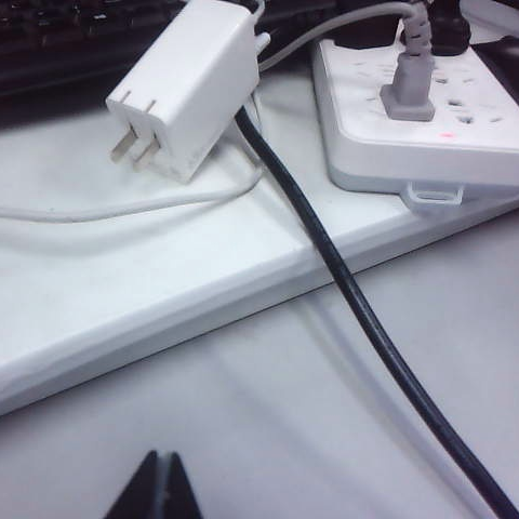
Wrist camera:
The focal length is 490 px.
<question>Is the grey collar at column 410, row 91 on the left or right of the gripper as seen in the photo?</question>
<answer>right</answer>
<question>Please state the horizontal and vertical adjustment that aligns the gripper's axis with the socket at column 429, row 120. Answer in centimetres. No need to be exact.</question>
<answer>right: 11 cm, up: 3 cm</answer>
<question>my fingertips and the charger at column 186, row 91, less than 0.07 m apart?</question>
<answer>no</answer>
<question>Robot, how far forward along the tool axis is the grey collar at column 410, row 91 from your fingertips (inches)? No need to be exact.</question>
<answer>6 in</answer>
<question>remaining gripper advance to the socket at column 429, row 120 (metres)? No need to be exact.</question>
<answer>0.16 m</answer>
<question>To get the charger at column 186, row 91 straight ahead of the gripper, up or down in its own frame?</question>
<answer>up</answer>
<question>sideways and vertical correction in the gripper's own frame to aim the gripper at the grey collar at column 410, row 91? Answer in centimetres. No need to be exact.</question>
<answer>right: 10 cm, up: 4 cm</answer>
